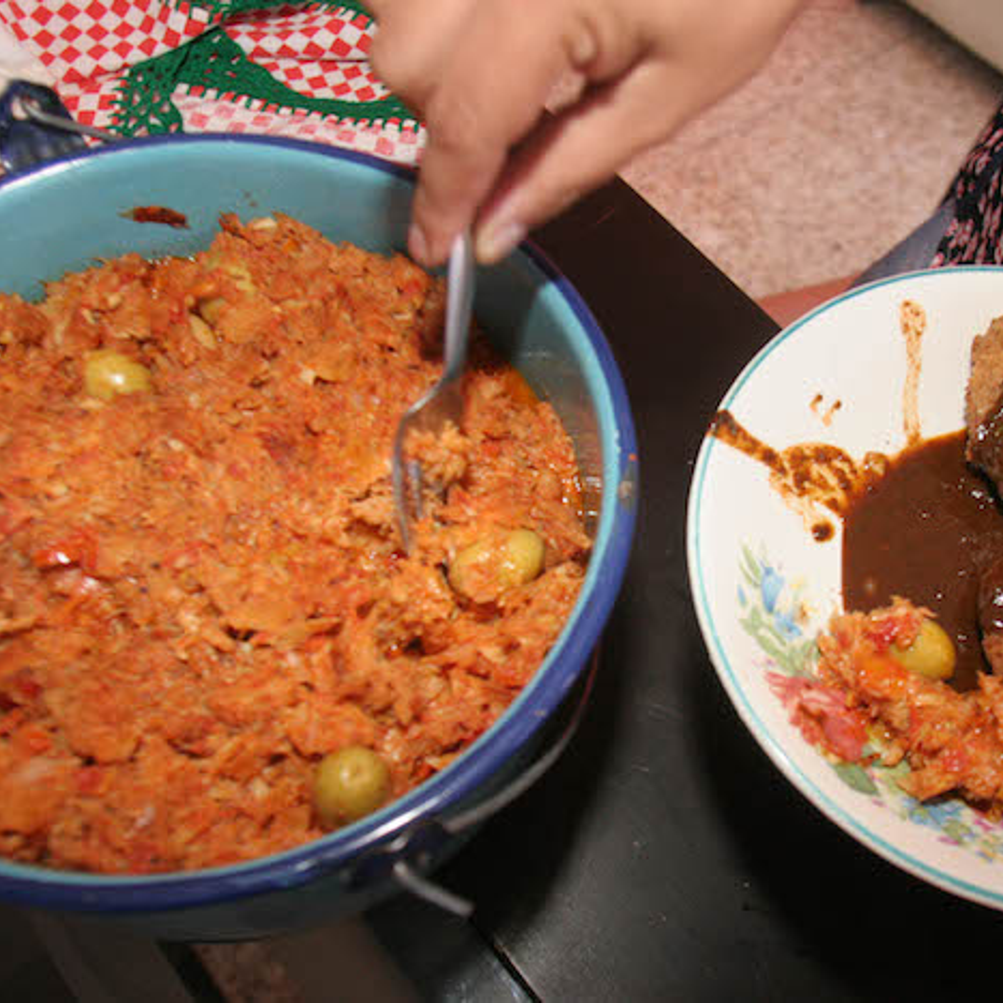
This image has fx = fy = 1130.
Query: what depth is the green olive at pixel (497, 563) at
Tell me briefly.
Result: The green olive at pixel (497, 563) sits about 12.9 inches away.
Query: How far apart are the green olive at pixel (497, 563) and the surface at (759, 860) in real space, point to point? Tell me briefly.
Result: 4.8 inches or so.
Query: Quick one: depth of the surface at (31, 260)? Tell me briefly.
Result: Around 14.4 inches.
